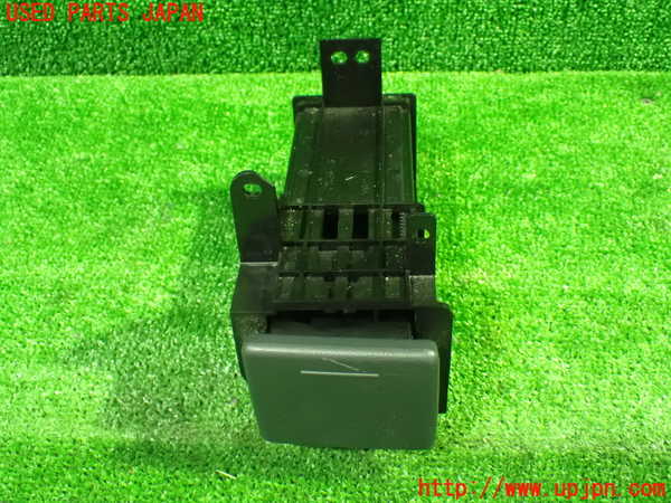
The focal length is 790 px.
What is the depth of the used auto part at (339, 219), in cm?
50.3
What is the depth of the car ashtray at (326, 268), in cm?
50.3
